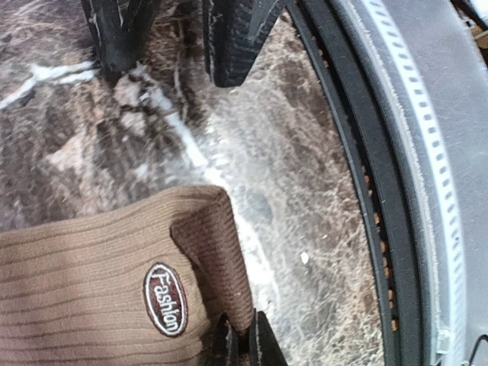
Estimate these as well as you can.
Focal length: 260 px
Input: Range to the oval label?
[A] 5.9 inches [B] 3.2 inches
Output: B
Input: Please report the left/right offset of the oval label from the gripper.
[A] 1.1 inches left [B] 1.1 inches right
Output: A
